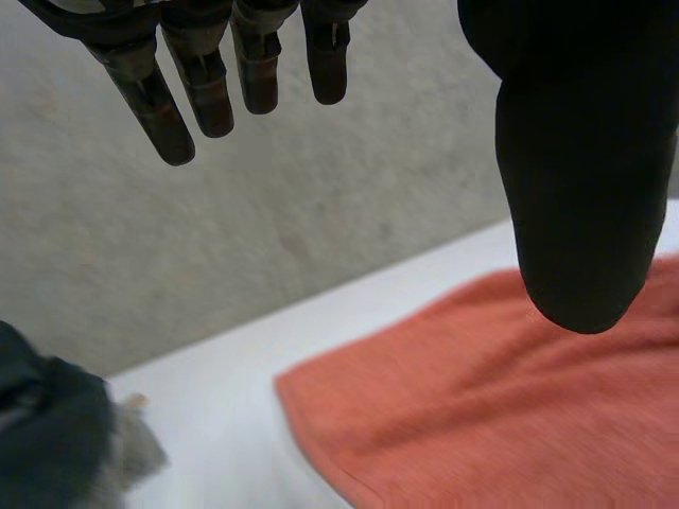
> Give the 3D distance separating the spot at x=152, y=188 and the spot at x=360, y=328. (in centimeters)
38 centimeters.
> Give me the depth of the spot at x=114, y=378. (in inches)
25 inches.
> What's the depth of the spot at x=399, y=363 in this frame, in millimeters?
446 millimeters.
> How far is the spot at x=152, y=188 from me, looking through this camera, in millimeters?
634 millimeters.
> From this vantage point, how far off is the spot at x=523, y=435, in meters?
0.30 meters.
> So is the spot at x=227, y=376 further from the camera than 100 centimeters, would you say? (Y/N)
N.
